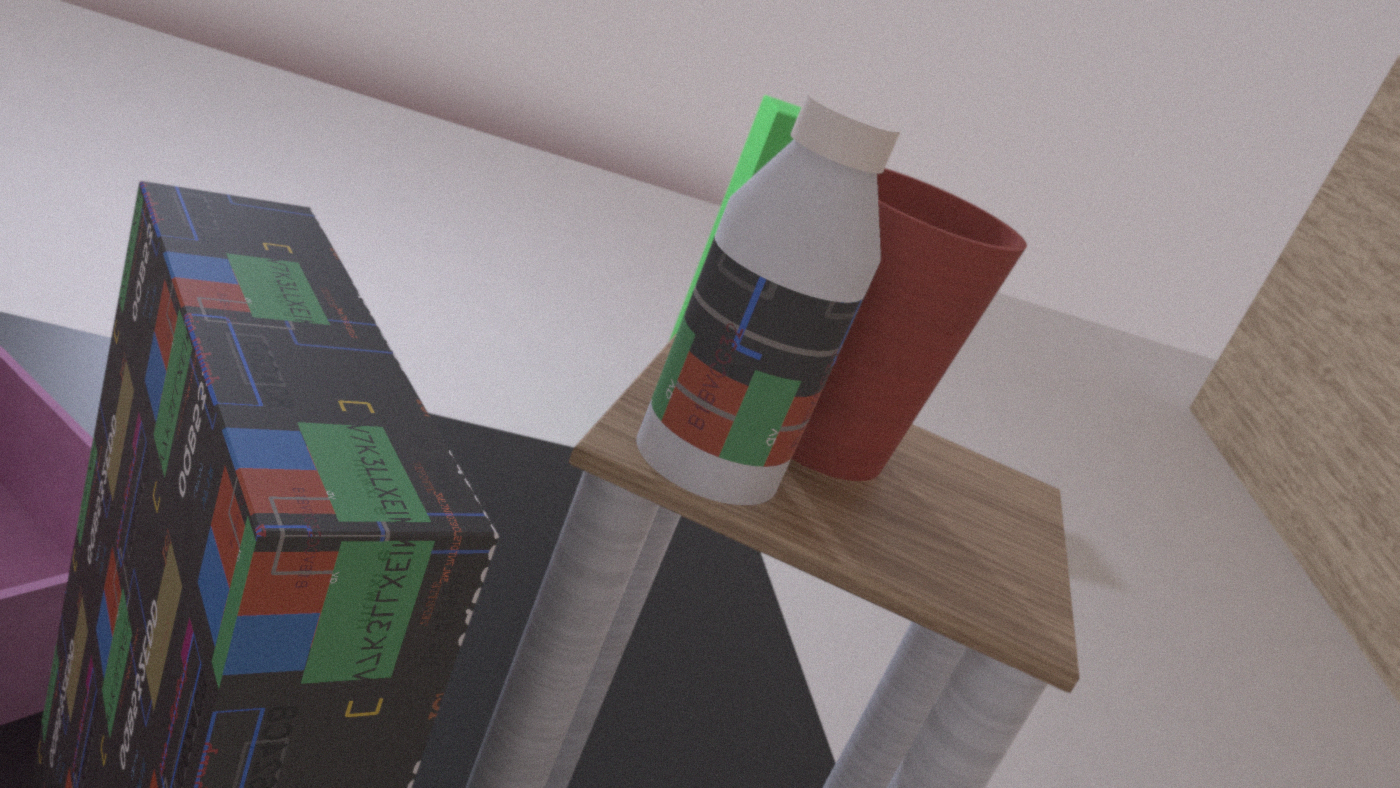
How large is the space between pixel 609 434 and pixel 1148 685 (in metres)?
2.734

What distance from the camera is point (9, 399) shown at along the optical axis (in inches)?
26.02

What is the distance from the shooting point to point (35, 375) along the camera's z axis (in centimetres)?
78.9

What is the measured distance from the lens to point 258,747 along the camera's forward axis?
0.289 meters

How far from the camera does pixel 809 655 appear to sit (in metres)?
2.425

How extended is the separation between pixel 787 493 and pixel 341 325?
0.154 m

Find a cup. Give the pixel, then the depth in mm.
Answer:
[906,323], 399 mm

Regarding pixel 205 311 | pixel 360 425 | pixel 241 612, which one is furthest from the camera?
pixel 205 311

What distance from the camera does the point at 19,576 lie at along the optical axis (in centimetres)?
62.2

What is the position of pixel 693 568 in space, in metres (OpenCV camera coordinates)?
(-0.005, 0.126, 0.869)

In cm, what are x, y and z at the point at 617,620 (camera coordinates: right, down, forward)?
(-3.7, 10.2, 54.2)

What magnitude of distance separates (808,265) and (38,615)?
15.31 inches

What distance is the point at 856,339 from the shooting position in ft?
1.331

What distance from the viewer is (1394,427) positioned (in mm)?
3686

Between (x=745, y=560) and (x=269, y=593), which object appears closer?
(x=269, y=593)

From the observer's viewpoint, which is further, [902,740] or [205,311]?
[902,740]

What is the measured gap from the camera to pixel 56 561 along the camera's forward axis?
0.641 m

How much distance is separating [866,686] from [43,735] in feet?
6.744
